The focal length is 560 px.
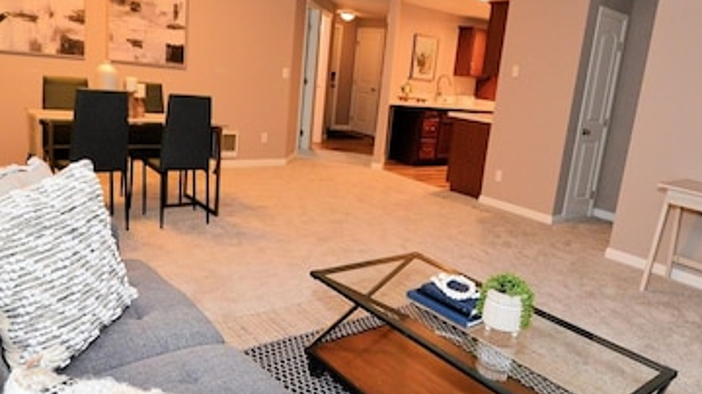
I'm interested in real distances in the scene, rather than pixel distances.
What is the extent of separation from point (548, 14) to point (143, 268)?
457 cm

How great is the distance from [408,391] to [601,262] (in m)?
2.94

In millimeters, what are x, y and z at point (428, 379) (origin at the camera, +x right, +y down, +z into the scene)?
(297, 689, 2098)

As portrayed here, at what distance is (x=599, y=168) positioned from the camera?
5.81 m

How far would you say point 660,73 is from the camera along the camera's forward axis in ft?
13.4

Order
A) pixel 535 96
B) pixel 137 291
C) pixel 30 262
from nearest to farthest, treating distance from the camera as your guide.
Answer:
pixel 30 262 → pixel 137 291 → pixel 535 96

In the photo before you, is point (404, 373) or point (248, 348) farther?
point (248, 348)

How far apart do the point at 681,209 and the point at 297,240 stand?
2812 millimetres

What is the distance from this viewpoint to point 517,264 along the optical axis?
161 inches

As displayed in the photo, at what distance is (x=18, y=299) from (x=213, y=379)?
0.49m

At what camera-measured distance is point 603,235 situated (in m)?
5.17

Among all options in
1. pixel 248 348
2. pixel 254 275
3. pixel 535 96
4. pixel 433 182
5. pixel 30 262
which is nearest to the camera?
pixel 30 262

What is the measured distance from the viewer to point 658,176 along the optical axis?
13.6ft

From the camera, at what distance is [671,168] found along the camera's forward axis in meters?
4.05

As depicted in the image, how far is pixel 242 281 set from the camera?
337cm

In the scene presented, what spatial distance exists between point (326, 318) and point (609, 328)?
1606mm

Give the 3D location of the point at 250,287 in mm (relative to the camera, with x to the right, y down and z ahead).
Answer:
(-559, 522, 3295)

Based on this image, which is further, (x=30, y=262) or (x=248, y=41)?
(x=248, y=41)

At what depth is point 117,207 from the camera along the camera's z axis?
463 cm

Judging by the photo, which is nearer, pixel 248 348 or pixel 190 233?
pixel 248 348

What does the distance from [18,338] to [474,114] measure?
6.57 m

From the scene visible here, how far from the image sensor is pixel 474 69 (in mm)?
8100

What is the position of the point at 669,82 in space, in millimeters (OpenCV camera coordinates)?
(2407, -858, 4031)
